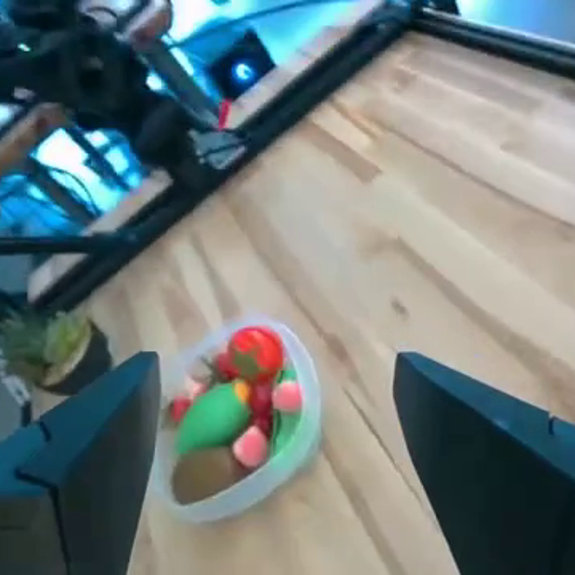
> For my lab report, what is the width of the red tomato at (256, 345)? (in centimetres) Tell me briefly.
Something like 4.7 cm.
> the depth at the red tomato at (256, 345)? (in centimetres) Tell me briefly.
46.3 cm, roughly.
